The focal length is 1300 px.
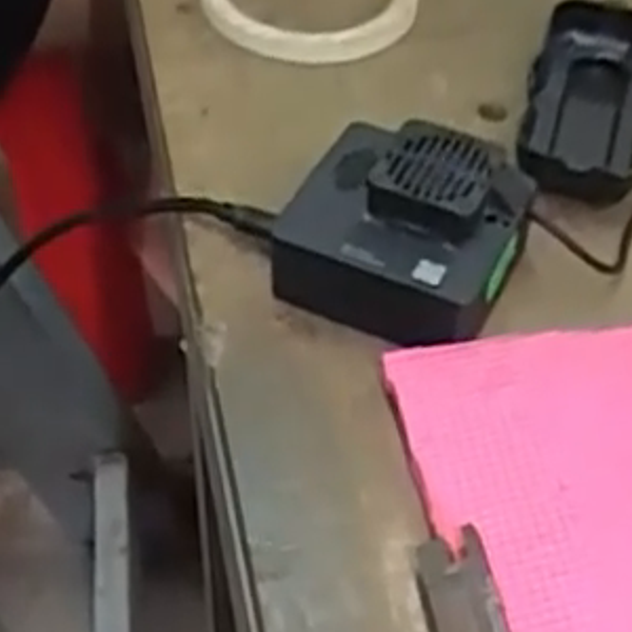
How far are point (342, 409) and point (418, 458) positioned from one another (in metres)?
0.03

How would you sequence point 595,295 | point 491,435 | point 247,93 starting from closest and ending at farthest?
point 491,435 → point 595,295 → point 247,93

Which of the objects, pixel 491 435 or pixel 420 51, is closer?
pixel 491 435

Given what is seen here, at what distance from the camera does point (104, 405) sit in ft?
3.41

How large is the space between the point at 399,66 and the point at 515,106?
0.183 feet

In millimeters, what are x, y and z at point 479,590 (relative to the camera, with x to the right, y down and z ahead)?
(48, 81, 375)

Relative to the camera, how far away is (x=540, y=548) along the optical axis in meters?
0.40

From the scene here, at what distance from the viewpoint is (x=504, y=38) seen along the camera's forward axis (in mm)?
555

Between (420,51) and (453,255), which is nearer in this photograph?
(453,255)

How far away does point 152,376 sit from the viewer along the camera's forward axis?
139.1cm

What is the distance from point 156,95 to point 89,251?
26.73 inches

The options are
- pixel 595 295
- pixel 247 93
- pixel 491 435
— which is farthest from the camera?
pixel 247 93

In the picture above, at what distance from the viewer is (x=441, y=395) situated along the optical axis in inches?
17.21

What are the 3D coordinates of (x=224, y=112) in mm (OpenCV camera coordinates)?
(-38, -85, 556)

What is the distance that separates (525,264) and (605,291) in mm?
32

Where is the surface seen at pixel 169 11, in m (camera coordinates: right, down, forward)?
(-0.063, -0.132, 0.578)

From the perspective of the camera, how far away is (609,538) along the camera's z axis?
40.4 cm

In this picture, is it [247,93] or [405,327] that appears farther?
[247,93]

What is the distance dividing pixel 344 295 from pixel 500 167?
0.238ft

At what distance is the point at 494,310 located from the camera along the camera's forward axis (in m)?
0.46

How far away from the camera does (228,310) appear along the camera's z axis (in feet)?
1.57

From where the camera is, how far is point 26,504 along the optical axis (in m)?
1.19

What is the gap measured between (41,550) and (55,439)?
14.9cm
